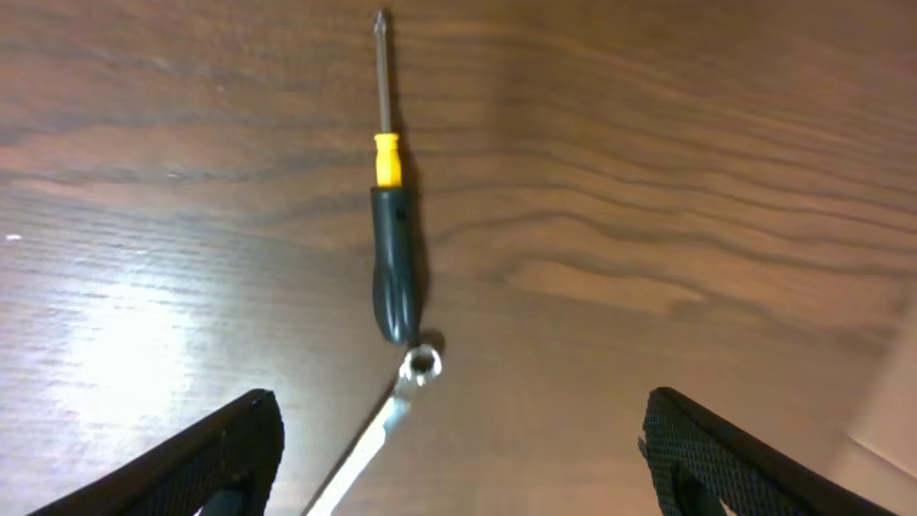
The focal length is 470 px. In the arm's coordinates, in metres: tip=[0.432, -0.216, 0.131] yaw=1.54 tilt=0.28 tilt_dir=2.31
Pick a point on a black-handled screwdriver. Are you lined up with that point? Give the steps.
Black-handled screwdriver: at (396, 308)
Where the gripper would land: (399, 269)
Error right in the picture ≈ -0.002 m
Error up in the picture ≈ -0.019 m
Picture right, in the arm's axes = (cos(yaw), sin(yaw)) = (cos(1.54), sin(1.54)) = (0.031, 1.000)
Picture up, in the arm's axes = (-sin(yaw), cos(yaw)) = (-1.000, 0.031)
Move = error right × picture right + error up × picture up = -0.002 × (0.031, 1.000) + (-0.019) × (-1.000, 0.031) = (0.019, -0.003) m
New position = tip + move = (0.432, -0.216) + (0.019, -0.003) = (0.451, -0.219) m
Length of the move = √(0.019² + (-0.003)²) = 0.019 m
Lined up (within 0.02 m)? 0.019 < 0.02, so yes
